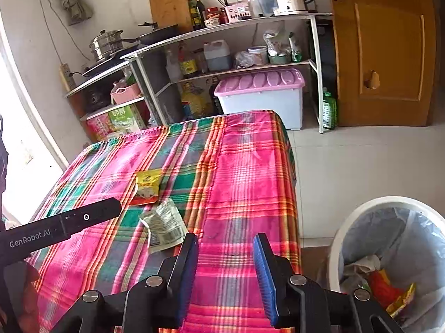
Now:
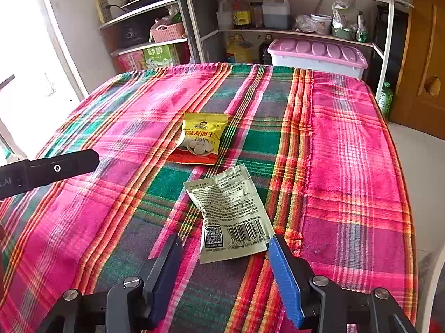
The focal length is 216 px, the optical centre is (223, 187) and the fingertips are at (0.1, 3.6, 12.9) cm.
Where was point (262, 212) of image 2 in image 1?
[181, 222]
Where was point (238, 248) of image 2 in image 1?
[168, 243]
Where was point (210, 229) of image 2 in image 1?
[153, 236]
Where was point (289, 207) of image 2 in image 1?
[196, 216]
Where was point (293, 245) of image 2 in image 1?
[198, 236]
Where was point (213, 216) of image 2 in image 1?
[154, 230]
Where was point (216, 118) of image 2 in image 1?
[156, 172]
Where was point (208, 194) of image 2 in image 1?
[152, 219]
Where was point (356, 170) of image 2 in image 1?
[243, 184]
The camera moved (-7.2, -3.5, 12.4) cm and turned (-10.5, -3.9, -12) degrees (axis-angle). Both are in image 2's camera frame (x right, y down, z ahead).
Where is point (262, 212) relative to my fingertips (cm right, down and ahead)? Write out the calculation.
Match in image 1: (181, 222)
Lens distortion: small
Corrected for the turn = (181, 222) rotated by (10.5, 3.9, 12) degrees = (194, 174)
Disparity in x = 194 - 262 = -68 px
Pixels from centre = 194 - 223 = -29 px
Depth = (focal length * move right - pixels from centre * move ahead) / disparity = (216 * (-7.2) - (-29) * 12.4) / (-68) = (-1555.2 - (-359.6)) / (-68) = -1195.6 / (-68) = 17.6 cm
Right of the camera = (x - centre x) * depth / focal length = (262 - 223) * 17.6 / 216 = 3.2 cm
Down from the camera = (y - centre y) * depth / focal length = (212 - 187) * 17.6 / 216 = 2.0 cm
From the fingertips = (right, down, depth) - fingertips = (3.2, 2.0, 17.6) - (0.1, 3.6, 12.9) = (3.1, -1.6, 4.7) cm
Would closing now pinch that exact spot? no
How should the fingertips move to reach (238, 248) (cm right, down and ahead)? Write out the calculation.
Match in image 1: (168, 243)
Lens distortion: too large to triangulate
Depth by eye: about 15.2 cm
Right of the camera: about 1.1 cm
Down from the camera: about 4.5 cm
From the fingertips = (right, down, depth) - fingertips = (1.1, 4.5, 15.2) - (0.1, 3.6, 12.9) = (1.0, 0.9, 2.3) cm
Would closing now pinch that exact spot? no
